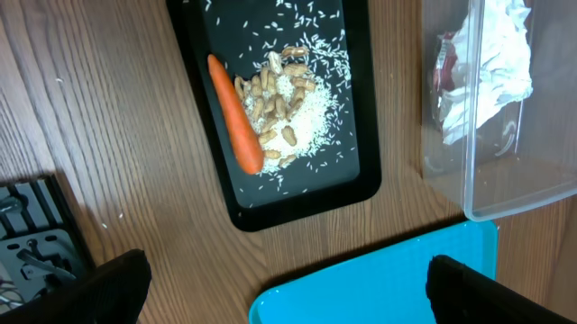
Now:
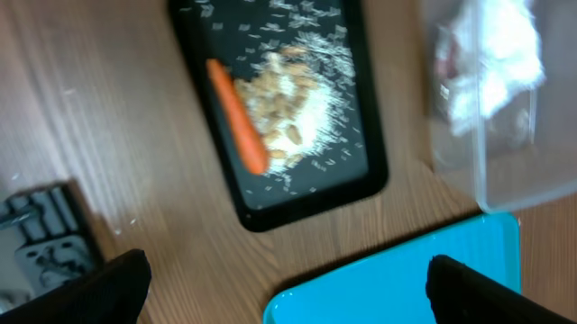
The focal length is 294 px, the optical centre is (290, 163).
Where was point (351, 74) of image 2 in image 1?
[347, 77]
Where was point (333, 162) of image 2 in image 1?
[325, 164]
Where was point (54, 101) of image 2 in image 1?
[41, 88]
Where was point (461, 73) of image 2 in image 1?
[455, 83]
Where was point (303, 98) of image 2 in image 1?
[300, 99]
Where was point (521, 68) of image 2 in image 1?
[511, 81]
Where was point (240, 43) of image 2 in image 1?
[240, 40]
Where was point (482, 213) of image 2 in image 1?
[467, 220]
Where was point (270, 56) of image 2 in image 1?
[270, 55]
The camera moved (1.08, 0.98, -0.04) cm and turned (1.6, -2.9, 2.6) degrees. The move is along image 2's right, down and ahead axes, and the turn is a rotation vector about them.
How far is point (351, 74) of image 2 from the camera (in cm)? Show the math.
In image 1: (347, 77)
Lens distortion: small
With the camera's turn undone = (347, 77) rotated by (-1.6, 2.9, -2.6) degrees = (358, 82)
Shift in y = 82 - 74 = 8 px, too small to triangulate
Depth ≈ 34.5 cm
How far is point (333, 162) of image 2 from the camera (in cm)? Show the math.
In image 1: (325, 164)
Lens distortion: small
With the camera's turn undone = (325, 164) rotated by (-1.6, 2.9, -2.6) degrees = (340, 170)
Shift in y = 170 - 162 = 8 px, too small to triangulate
Depth ≈ 37.4 cm
